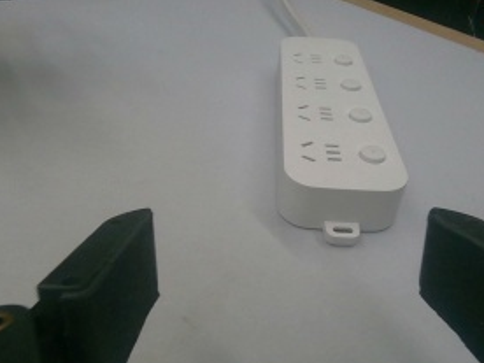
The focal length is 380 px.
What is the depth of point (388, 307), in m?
0.18
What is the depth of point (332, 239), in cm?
20.1
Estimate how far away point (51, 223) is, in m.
0.21
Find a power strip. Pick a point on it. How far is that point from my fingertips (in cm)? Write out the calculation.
Where the fingertips would meet: at (278, 228), depth ≈ 11.2 cm
Power strip: at (342, 176), depth ≈ 19.8 cm
Forward = object depth - fingertip depth = 19.8 - 11.2 = 8.6 cm
Right of the fingertips ≈ 4.0 cm
Down from the fingertips ≈ -2.2 cm
Total distance = √(forward² + right² + down²) = √(8.6² + 4.0² + (-2.2)²) = 9.7 cm
